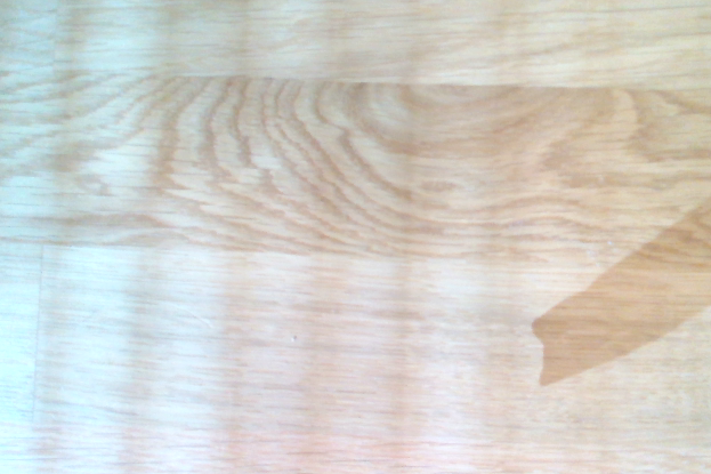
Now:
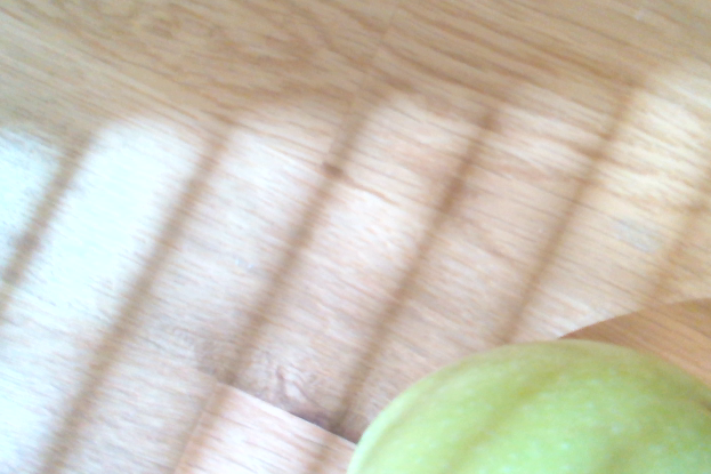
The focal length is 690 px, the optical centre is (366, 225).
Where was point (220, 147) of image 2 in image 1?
out of view
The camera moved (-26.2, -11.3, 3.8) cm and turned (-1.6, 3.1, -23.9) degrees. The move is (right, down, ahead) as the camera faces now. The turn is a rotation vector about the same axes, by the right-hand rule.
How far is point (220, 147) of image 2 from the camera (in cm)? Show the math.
Same point in image 1: out of view, so can't triangulate
Estimated depth ≈ 16.3 cm
